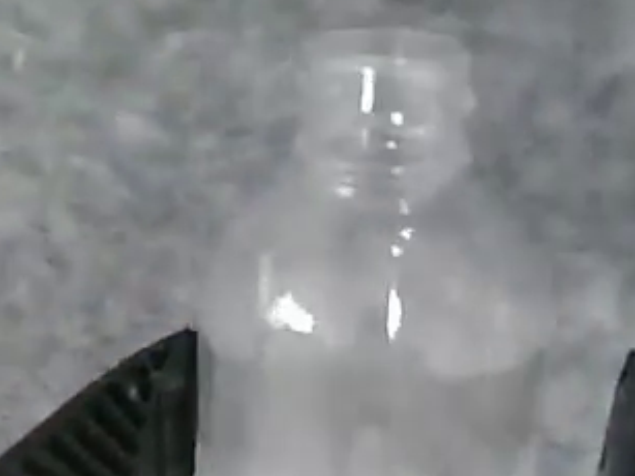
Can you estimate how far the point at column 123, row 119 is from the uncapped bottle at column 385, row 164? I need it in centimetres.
3.6
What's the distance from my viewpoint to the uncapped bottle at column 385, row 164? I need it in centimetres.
11.7
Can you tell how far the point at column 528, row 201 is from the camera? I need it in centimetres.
12.8
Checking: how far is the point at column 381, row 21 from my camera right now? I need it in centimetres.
11.8
